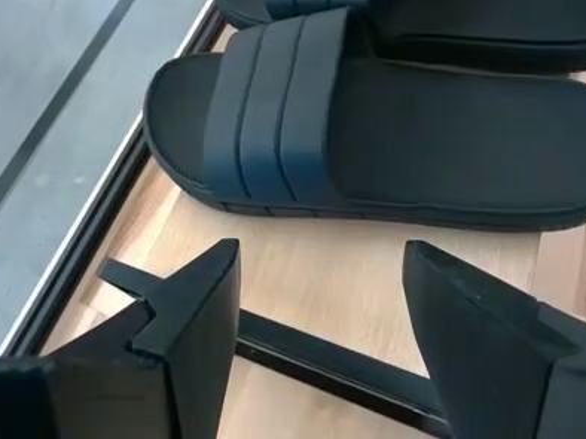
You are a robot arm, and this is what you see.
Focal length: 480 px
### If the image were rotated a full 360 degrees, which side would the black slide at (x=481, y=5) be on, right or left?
Right.

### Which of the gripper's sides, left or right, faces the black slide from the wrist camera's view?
Right.

